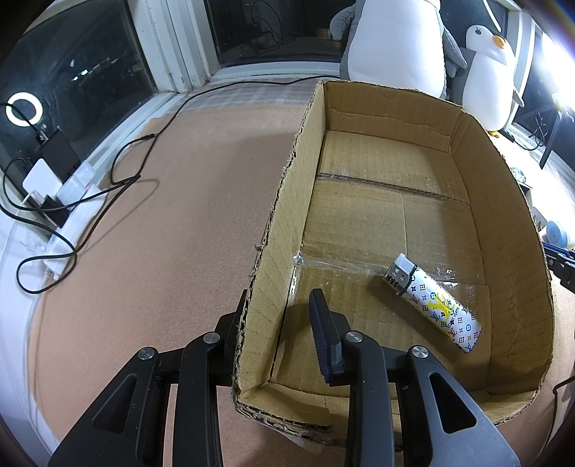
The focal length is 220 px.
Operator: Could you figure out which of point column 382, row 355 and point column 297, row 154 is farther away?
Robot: point column 297, row 154
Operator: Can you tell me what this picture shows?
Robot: A black gripper reaches over an open cardboard box holding a small patterned object with a white end, on a brown surface with penguin figures and black cables nearby.
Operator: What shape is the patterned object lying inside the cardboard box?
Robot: It is long and narrow, like a short stick.
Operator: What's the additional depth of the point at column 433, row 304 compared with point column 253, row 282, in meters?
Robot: 0.026 m
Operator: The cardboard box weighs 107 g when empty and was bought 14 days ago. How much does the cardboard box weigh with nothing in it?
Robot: The empty cardboard box weighs 107 g.
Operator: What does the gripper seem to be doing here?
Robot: It seems to be either picking a small patterned item out of a cardboard box or placing it there.
